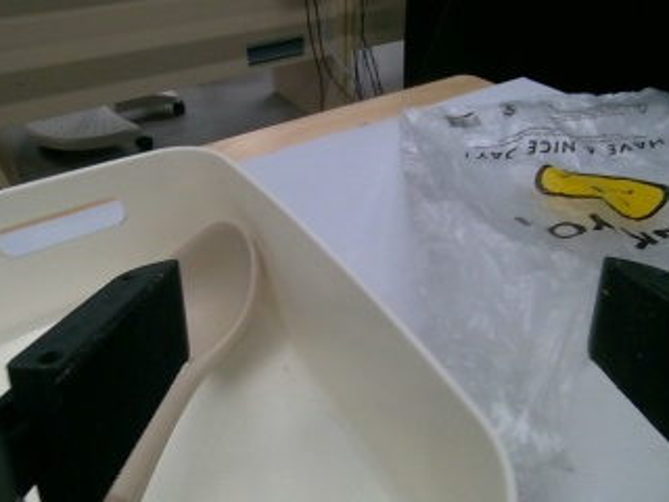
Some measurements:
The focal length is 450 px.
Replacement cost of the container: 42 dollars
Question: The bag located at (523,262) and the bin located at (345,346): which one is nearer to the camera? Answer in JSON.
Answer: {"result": "bin"}

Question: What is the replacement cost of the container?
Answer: 42 dollars

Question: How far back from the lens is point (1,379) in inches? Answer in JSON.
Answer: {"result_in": 10.3}

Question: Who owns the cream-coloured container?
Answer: Can't tell from the photo.

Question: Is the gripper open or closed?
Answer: The gripper is open.

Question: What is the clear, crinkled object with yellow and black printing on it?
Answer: It is a plastic bag.

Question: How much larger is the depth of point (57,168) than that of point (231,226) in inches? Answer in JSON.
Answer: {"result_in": 53.3}

